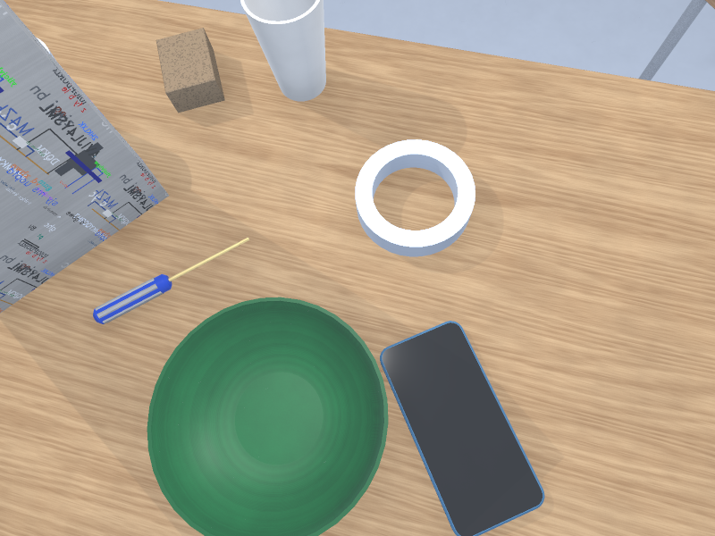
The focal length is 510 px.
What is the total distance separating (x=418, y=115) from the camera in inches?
19.98

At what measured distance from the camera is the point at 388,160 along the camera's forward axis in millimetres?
466

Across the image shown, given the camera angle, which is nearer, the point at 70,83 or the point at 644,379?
the point at 70,83

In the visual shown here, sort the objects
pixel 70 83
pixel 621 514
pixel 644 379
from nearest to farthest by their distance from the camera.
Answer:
pixel 70 83
pixel 621 514
pixel 644 379

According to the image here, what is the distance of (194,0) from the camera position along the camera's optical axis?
5.542 ft

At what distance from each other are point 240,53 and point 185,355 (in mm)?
332

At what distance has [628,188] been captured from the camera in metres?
0.469

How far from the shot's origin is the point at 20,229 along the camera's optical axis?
40.6 centimetres

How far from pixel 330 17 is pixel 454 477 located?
5.183ft

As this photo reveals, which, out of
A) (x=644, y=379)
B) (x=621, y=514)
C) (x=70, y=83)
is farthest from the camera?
(x=644, y=379)

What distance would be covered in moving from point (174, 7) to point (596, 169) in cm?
48.3

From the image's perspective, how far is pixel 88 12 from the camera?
57.8 centimetres

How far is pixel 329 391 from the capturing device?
420 millimetres

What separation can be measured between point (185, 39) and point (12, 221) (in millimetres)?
247

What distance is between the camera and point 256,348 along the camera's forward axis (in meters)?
0.429

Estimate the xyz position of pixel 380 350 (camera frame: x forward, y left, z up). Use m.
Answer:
(0.433, -0.019, -0.070)

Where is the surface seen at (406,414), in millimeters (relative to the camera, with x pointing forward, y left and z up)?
(407, -39, -117)

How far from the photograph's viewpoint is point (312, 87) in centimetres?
50.4

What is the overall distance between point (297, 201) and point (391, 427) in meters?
0.222

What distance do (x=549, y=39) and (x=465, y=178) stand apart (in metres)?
1.350

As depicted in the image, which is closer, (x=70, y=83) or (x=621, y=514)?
(x=70, y=83)

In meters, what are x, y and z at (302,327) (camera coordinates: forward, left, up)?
(0.420, 0.045, -0.049)
